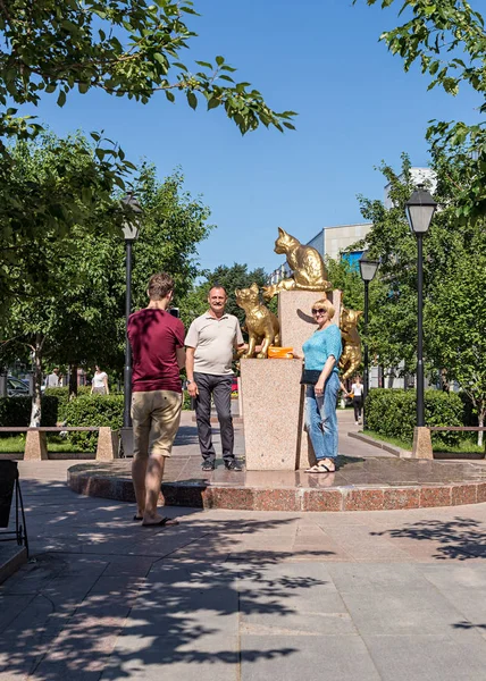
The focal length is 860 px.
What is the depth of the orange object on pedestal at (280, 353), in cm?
1001.6
